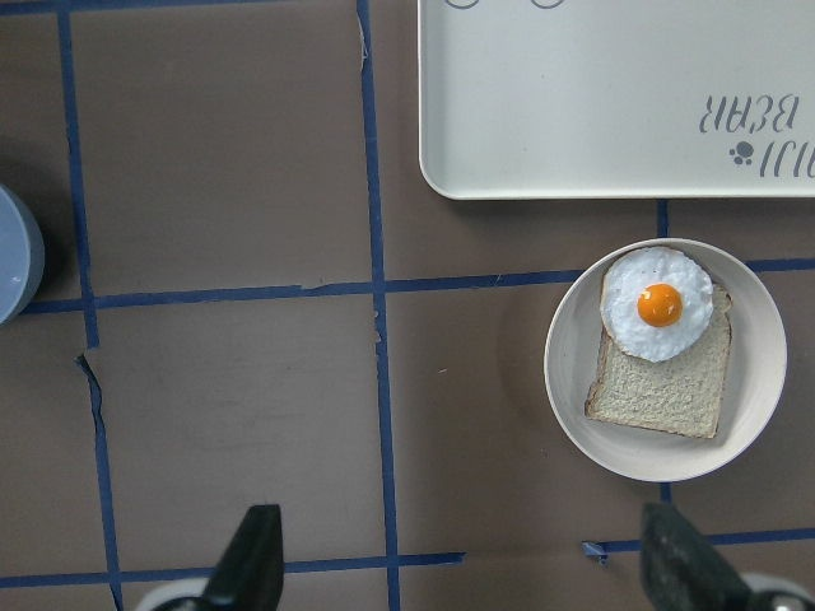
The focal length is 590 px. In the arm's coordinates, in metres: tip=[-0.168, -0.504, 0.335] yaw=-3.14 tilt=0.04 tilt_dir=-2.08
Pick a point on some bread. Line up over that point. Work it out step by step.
Bread: at (671, 395)
Spot straight below the gripper: (418, 346)
Offset right in the image ≈ 0.209 m
Offset up in the image ≈ -0.040 m
Image right, in the arm's axes = (cos(yaw), sin(yaw)) = (cos(-3.14), sin(-3.14)) = (-1.000, -0.002)
Image up, in the arm's axes = (-sin(yaw), cos(yaw)) = (0.002, -1.000)
Move = offset right × image right + offset up × image up = 0.209 × (-1.000, -0.002) + (-0.040) × (0.002, -1.000) = (-0.209, 0.040) m
New position = tip + move = (-0.168, -0.504) + (-0.209, 0.040) = (-0.377, -0.464) m
Length of the move = √((-0.209)² + 0.040²) = 0.213 m
Already lined up (within 0.02 m)? 0.213 ≥ 0.02, so no
